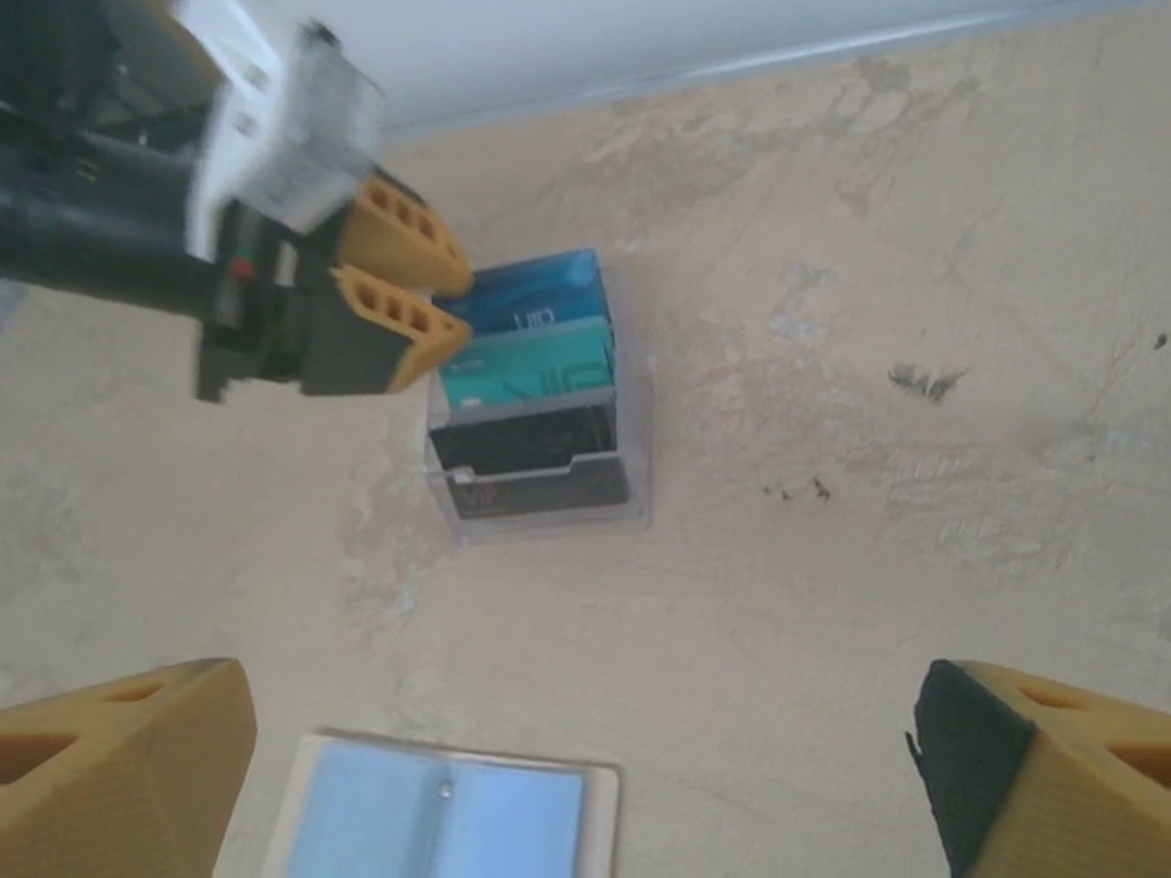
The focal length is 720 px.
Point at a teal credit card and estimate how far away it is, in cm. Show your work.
Location: (562, 357)
Opposite edges: (441, 379), (612, 349)
Apparent size = sqrt((612 - 441)^2 + (379 - 349)^2) = 174 px
Actual size ≈ 9.2 cm
Depth = focal length * actual size / apparent size = 720 * 9.2 / 174 = 38.1 cm
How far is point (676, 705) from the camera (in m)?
0.31
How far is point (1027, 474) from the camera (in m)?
0.31
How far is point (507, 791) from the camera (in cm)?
30.7
